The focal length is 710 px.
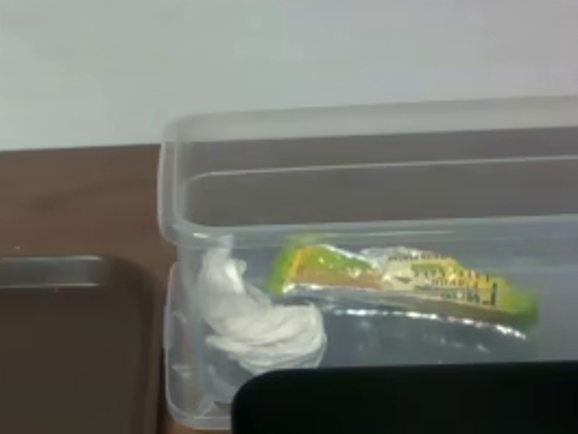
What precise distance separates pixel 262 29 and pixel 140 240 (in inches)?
8.38

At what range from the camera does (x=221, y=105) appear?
1.978 ft

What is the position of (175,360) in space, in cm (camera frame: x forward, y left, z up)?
(34.8, 5.7, -7.2)

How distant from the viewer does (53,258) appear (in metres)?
0.416

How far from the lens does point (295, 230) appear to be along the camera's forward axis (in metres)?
0.381

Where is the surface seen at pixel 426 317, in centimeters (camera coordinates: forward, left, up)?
(37.8, -6.7, -5.1)

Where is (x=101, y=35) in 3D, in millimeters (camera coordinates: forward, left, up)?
(561, 151, 147)

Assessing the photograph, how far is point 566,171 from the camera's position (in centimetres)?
41.7

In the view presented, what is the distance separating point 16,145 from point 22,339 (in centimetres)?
27.7

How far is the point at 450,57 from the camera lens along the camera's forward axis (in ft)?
2.000

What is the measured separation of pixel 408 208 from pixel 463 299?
0.060 meters

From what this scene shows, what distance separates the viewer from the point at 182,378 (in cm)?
33.8

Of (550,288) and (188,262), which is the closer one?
(188,262)

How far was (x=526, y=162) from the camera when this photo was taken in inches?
16.24

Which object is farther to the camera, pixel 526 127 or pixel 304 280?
pixel 526 127

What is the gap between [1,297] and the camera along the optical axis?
0.398 meters

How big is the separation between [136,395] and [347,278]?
127mm

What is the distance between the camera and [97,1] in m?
0.548

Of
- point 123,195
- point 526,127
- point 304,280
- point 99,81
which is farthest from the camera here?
point 99,81

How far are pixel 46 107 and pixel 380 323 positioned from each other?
35.8 cm

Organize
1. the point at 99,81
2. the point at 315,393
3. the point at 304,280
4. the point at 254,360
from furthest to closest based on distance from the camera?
1. the point at 99,81
2. the point at 304,280
3. the point at 254,360
4. the point at 315,393

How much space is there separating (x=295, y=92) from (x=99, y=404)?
351mm

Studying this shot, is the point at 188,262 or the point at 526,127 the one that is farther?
the point at 526,127
